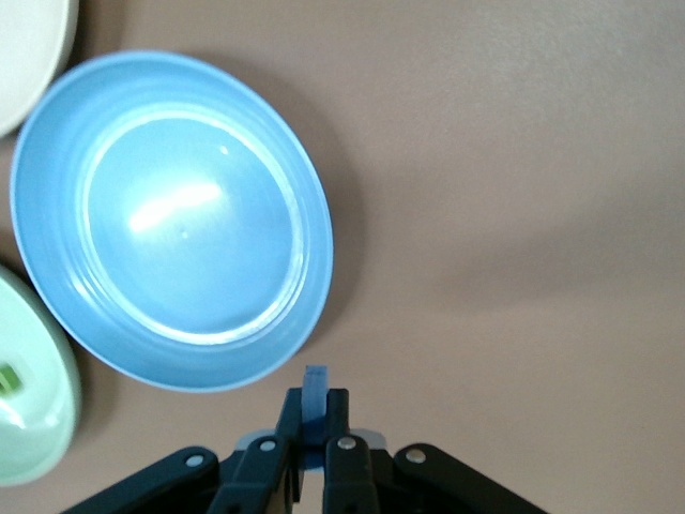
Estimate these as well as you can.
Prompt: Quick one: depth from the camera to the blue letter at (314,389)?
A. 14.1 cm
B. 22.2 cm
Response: A

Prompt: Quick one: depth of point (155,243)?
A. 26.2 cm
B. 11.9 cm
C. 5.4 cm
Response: A

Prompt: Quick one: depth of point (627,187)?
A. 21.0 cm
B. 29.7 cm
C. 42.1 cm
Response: A

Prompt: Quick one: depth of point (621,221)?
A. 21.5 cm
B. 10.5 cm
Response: A

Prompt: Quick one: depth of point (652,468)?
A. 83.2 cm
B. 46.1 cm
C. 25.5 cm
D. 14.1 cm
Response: C

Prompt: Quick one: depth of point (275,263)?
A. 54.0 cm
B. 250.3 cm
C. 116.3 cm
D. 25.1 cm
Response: D

